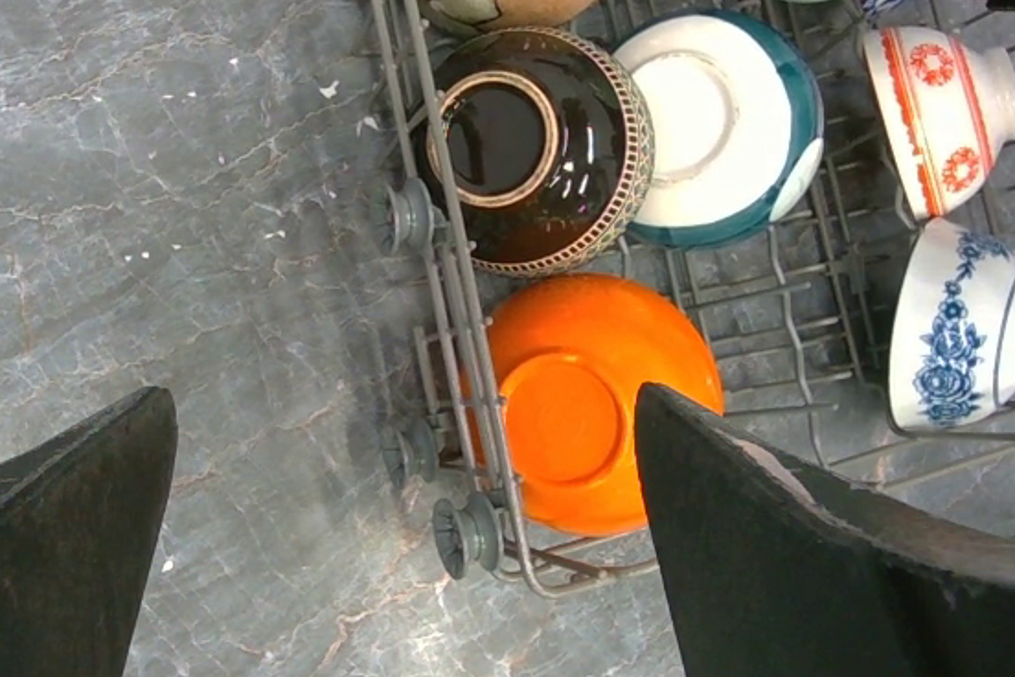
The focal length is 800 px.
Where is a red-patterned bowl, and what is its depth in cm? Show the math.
Pixel: (944, 109)
Edge pixels: (930, 28), (974, 195)
Apparent size = sqrt((974 - 930)^2 + (195 - 28)^2) = 173 px
Actual size ≈ 9.1 cm
Distance from the camera = focal length * actual size / apparent size = 800 * 9.1 / 173 = 42.1 cm
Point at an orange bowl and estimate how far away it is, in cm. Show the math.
Pixel: (576, 413)
Edge pixels: (589, 274), (636, 531)
Apparent size = sqrt((636 - 589)^2 + (531 - 274)^2) = 261 px
Actual size ≈ 10.7 cm
Distance from the camera = focal length * actual size / apparent size = 800 * 10.7 / 261 = 32.8 cm
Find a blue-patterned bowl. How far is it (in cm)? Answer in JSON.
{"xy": [971, 330], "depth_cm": 38.5}
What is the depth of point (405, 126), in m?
0.332
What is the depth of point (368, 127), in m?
0.388
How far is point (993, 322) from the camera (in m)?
0.384
